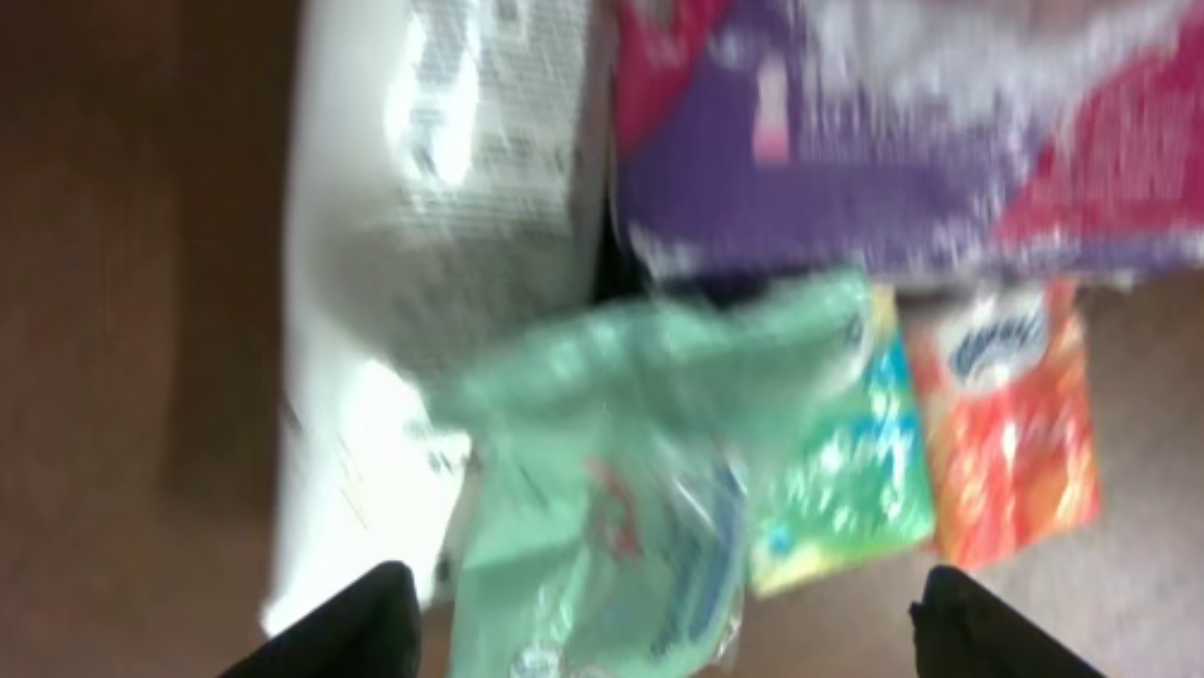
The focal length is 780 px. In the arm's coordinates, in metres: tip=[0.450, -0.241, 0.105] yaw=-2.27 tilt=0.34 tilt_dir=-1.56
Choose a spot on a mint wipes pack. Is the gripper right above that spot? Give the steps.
Mint wipes pack: pixel (640, 415)
Where the gripper would land: (592, 450)
Error right in the picture ≈ 0.010 m
Error up in the picture ≈ 0.006 m
Picture right, in the arm's axes = (cos(yaw), sin(yaw)) = (cos(-2.27), sin(-2.27)) = (-0.644, -0.765)
Picture up, in the arm's axes = (-sin(yaw), cos(yaw)) = (0.765, -0.644)
Move = error right × picture right + error up × picture up = 0.010 × (-0.644, -0.765) + 0.006 × (0.765, -0.644) = (-0.002, -0.012) m
Goal = tip + move = (0.450, -0.241) + (-0.002, -0.012) = (0.448, -0.253) m
Length of the move = √((-0.002)² + (-0.012)²) = 0.012 m
Lined up (within 0.02 m)? 0.012 < 0.02, so yes
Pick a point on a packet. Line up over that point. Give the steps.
Packet: pixel (996, 346)
Where the gripper would land: (592, 450)
Error right in the picture ≈ 0.113 m
Error up in the picture ≈ 0.006 m
Picture right, in the arm's axes = (cos(yaw), sin(yaw)) = (cos(-2.27), sin(-2.27)) = (-0.644, -0.765)
Picture up, in the arm's axes = (-sin(yaw), cos(yaw)) = (0.765, -0.644)
Move = error right × picture right + error up × picture up = 0.113 × (-0.644, -0.765) + 0.006 × (0.765, -0.644) = (-0.068, -0.090) m
Goal = tip + move = (0.450, -0.241) + (-0.068, -0.090) = (0.382, -0.331) m
Length of the move = √((-0.068)² + (-0.090)²) = 0.113 m
Lined up before moving (within 0.02 m)? 0.113 ≥ 0.02, so no
